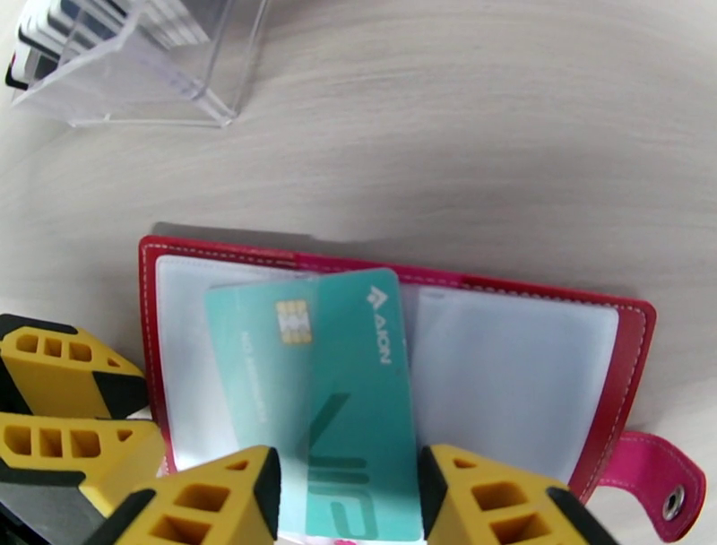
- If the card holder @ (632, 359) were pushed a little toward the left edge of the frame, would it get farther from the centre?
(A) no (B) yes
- A
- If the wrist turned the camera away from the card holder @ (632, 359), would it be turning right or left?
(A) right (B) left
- B
